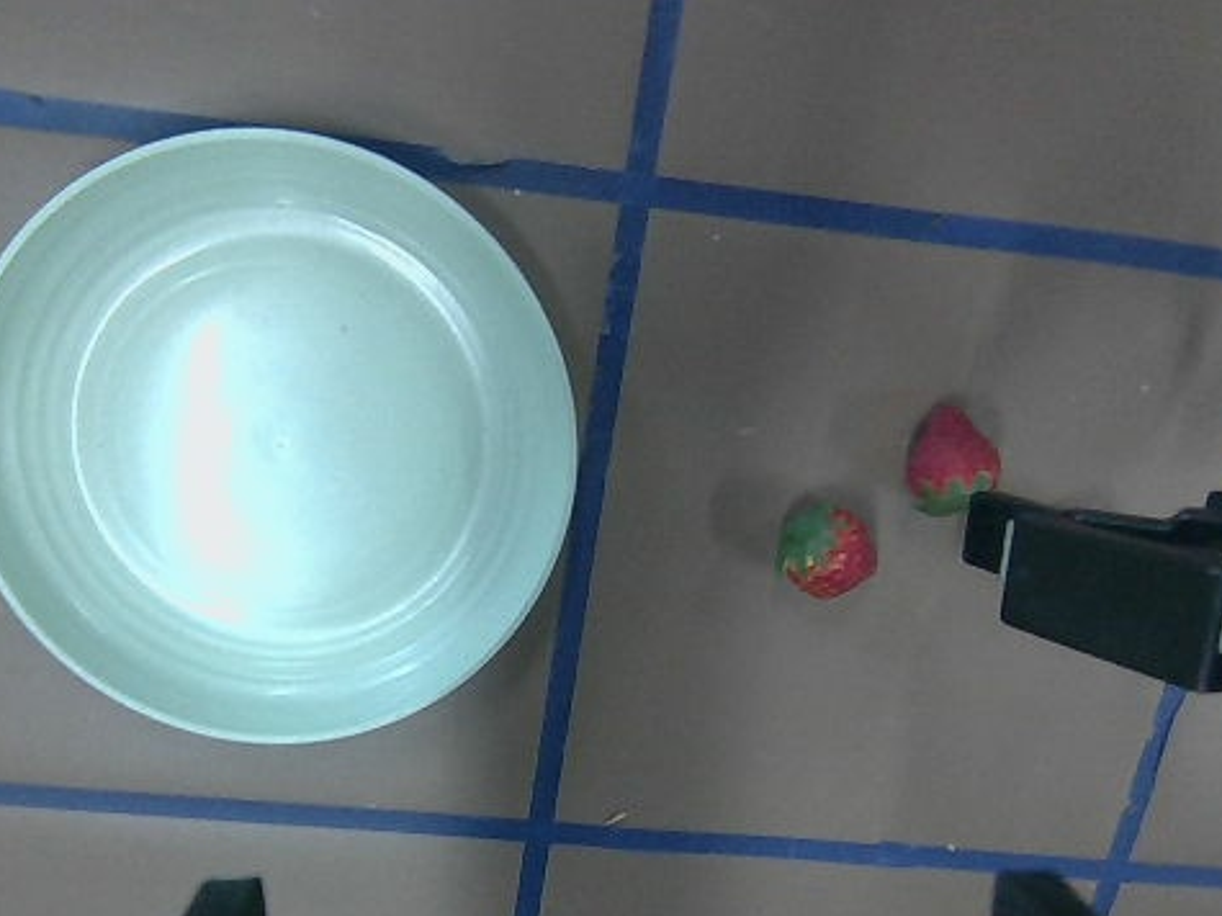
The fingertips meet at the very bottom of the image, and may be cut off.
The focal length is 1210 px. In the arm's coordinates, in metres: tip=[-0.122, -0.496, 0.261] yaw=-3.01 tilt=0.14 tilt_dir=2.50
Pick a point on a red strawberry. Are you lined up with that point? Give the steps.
Red strawberry: pixel (950, 456)
Where the gripper would land: (509, 495)
Offset right in the picture ≈ 0.146 m
Offset up in the picture ≈ 0.009 m
Picture right, in the arm's axes = (cos(yaw), sin(yaw)) = (cos(-3.01), sin(-3.01)) = (-0.991, -0.131)
Picture up, in the arm's axes = (-sin(yaw), cos(yaw)) = (0.131, -0.991)
Move = offset right * picture right + offset up * picture up = 0.146 * (-0.991, -0.131) + 0.009 * (0.131, -0.991) = (-0.144, -0.028) m
New position = tip + move = (-0.122, -0.496) + (-0.144, -0.028) = (-0.266, -0.524) m
Length of the move = sqrt((-0.144)^2 + (-0.028)^2) = 0.147 m
Lined up (within 0.02 m)? 0.147 >= 0.02, so no
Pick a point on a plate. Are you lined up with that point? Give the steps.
Plate: pixel (266, 438)
Where the gripper would land: (509, 495)
Offset right in the picture ≈ -0.080 m
Offset up in the picture ≈ 0.021 m
Picture right, in the arm's axes = (cos(yaw), sin(yaw)) = (cos(-3.01), sin(-3.01)) = (-0.991, -0.131)
Picture up, in the arm's axes = (-sin(yaw), cos(yaw)) = (0.131, -0.991)
Move = offset right * picture right + offset up * picture up = -0.080 * (-0.991, -0.131) + 0.021 * (0.131, -0.991) = (0.082, -0.010) m
New position = tip + move = (-0.122, -0.496) + (0.082, -0.010) = (-0.040, -0.506) m
Length of the move = sqrt(0.082^2 + (-0.010)^2) = 0.083 m
Lined up (within 0.02 m)? 0.083 >= 0.02, so no
